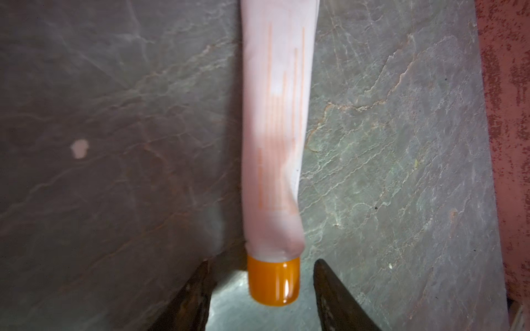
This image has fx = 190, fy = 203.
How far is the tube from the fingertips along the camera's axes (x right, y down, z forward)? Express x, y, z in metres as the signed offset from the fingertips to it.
(0.008, -0.119, 0.001)
